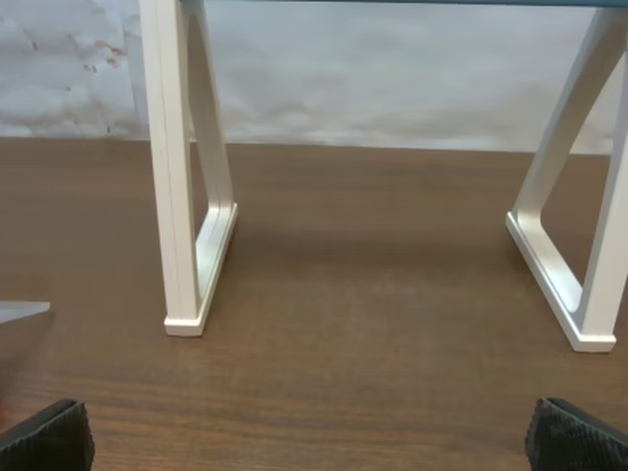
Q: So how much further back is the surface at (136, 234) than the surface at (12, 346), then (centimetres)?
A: 11.8 cm
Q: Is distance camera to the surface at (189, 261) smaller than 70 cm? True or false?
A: true
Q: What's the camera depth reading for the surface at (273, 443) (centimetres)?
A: 27.8 cm
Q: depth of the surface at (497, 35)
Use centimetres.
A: 56.0 cm
